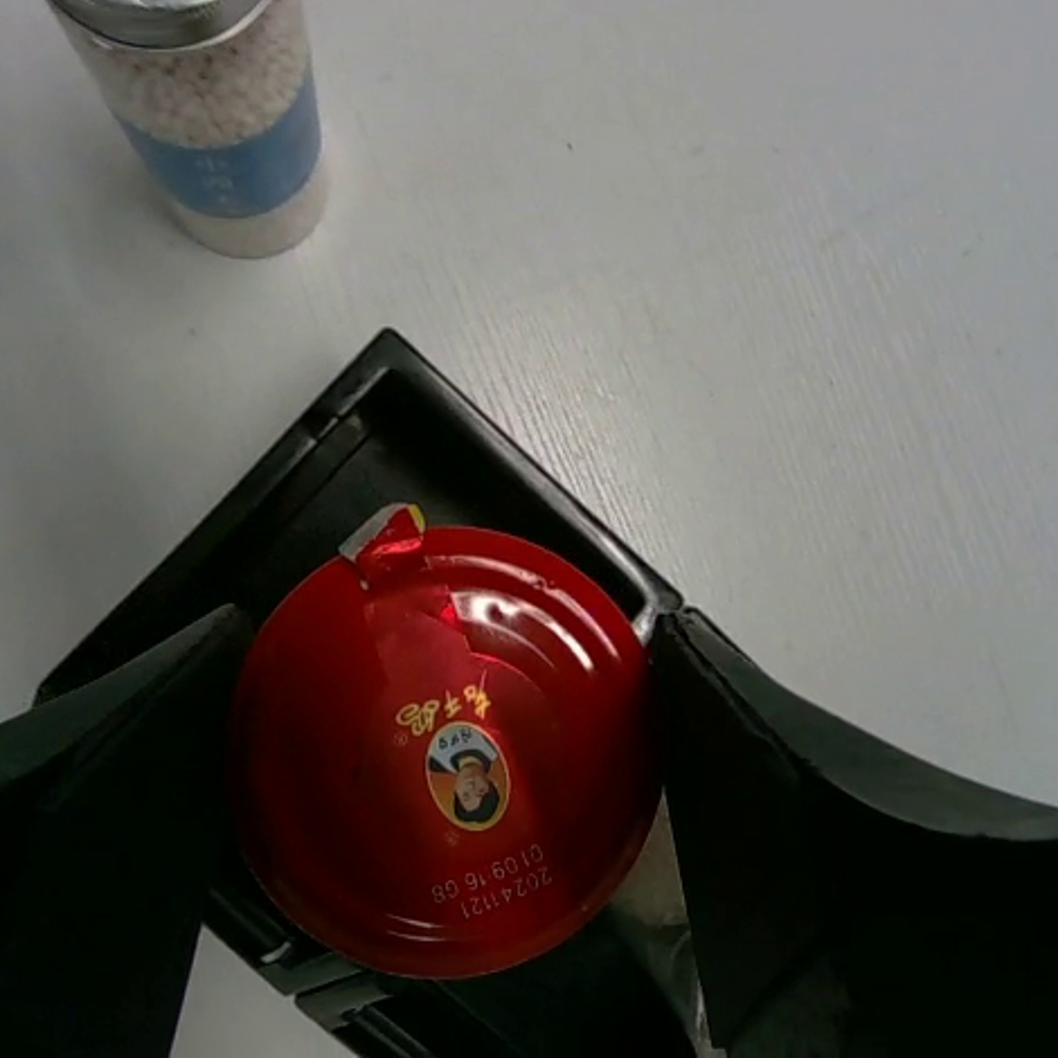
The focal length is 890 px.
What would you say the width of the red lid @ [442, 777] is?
Close to 65 mm.

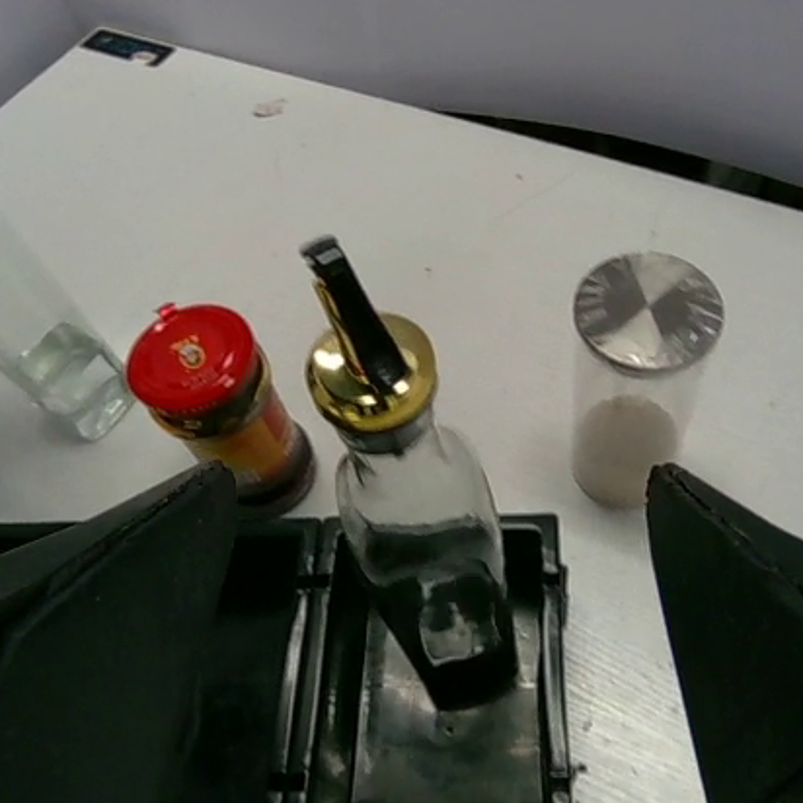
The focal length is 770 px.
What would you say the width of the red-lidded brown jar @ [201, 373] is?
Close to 57 mm.

